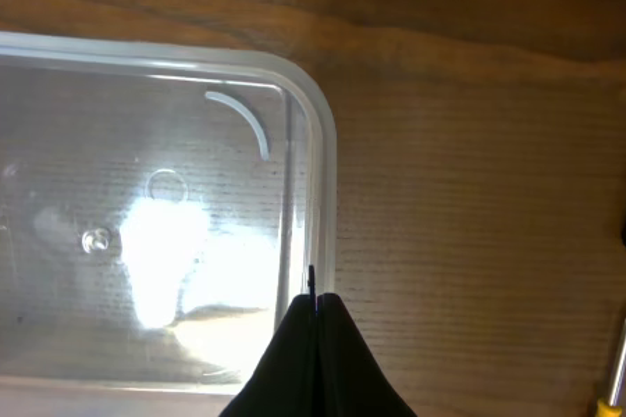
> I need to line up with the container @ (x=106, y=171). How far sideways? A rough figure will do. Say it as you would aloud.
Left by nine centimetres.
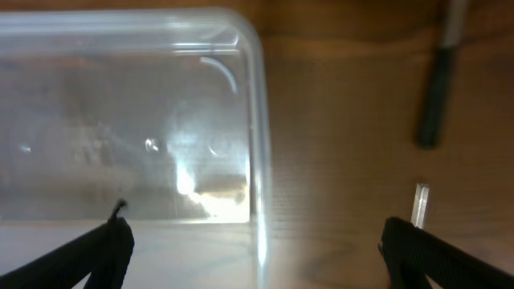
> I need to line up with the black handle @ (x=439, y=80). How far sideways? A rough figure will do. Say it as you would aloud.
Right by fourteen centimetres.
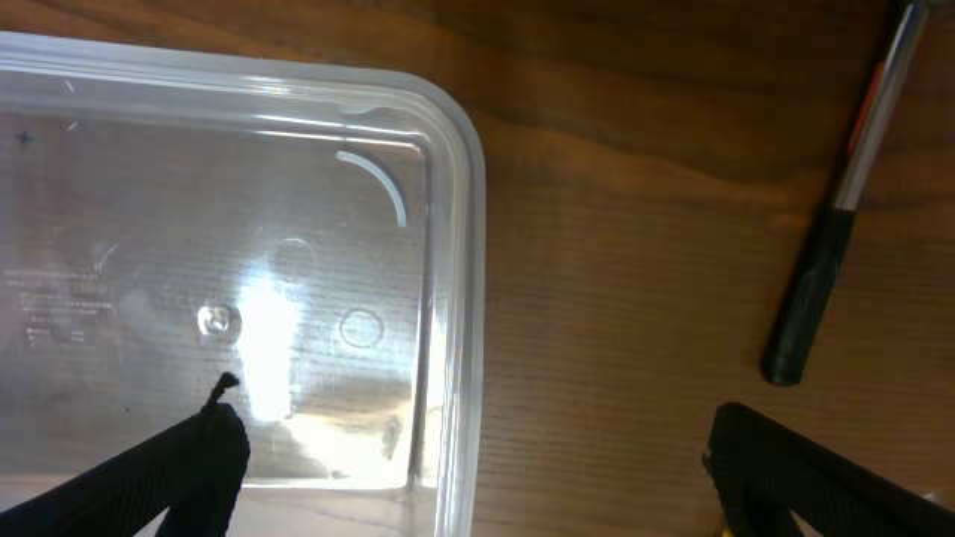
> I need to line up with the container @ (x=243, y=194). How far sideways? A rough figure will do. Say it as you would aloud.
Left by nine centimetres.
